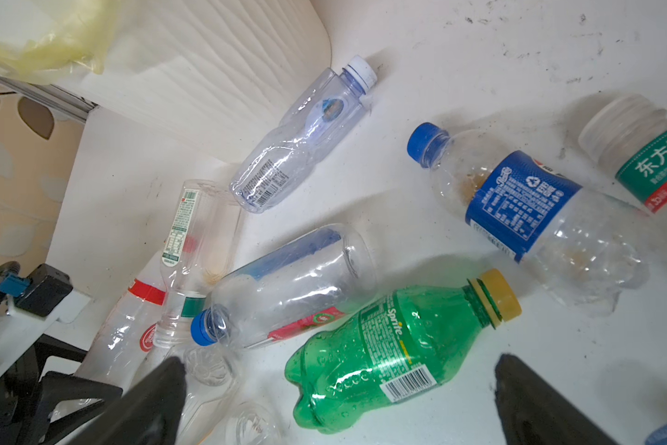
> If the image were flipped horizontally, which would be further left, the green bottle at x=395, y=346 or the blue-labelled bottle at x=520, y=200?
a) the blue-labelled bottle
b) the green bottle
a
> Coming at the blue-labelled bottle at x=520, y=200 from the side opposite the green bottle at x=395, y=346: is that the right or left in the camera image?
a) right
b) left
a
